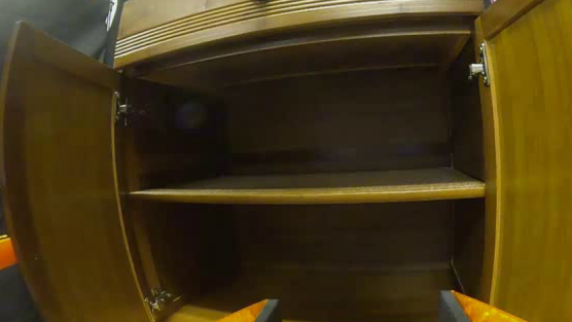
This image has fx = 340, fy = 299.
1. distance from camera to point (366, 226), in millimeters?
762mm
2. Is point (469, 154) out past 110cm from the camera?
No
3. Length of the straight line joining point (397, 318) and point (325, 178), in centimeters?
32.9cm
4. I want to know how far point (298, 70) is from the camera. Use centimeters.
63.2cm
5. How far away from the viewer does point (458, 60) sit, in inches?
18.7in
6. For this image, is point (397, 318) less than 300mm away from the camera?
No
